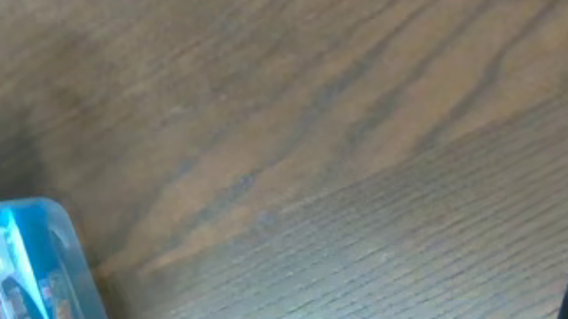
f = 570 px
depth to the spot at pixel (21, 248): 24.9 centimetres
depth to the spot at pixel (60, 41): 28.2 centimetres
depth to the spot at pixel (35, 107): 28.8 centimetres
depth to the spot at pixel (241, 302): 26.9 centimetres
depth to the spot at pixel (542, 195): 23.7 centimetres
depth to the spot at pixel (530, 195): 23.8 centimetres
